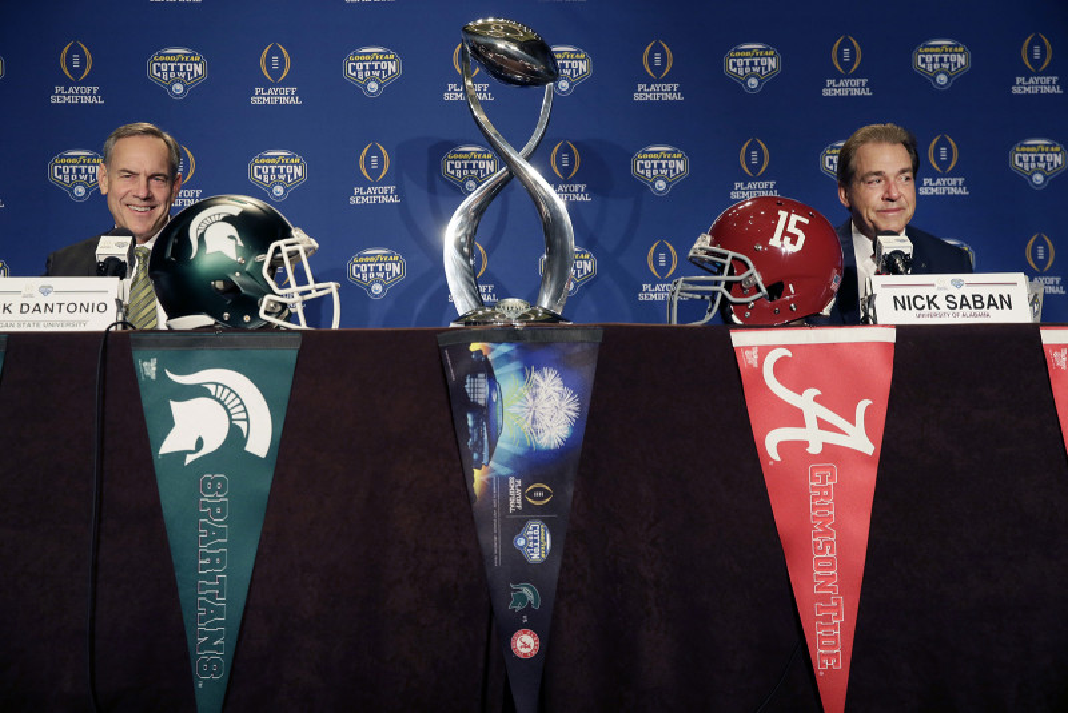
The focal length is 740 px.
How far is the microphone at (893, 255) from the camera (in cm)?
189.7
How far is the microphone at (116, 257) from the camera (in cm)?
176.6
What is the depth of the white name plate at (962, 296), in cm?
159.7
